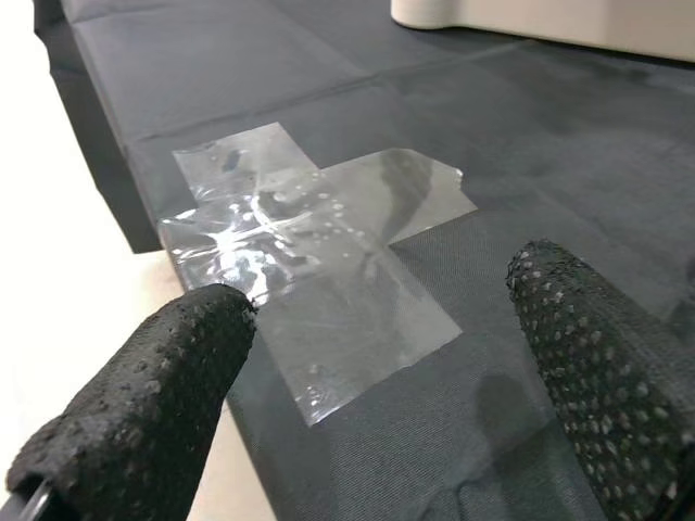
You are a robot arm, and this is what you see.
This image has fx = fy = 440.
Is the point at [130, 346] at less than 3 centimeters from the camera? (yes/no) no
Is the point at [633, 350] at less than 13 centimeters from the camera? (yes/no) yes
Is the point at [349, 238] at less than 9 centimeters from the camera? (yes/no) no
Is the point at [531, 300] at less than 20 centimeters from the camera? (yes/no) yes
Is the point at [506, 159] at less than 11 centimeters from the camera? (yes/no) no
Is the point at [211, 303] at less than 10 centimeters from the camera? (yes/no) yes
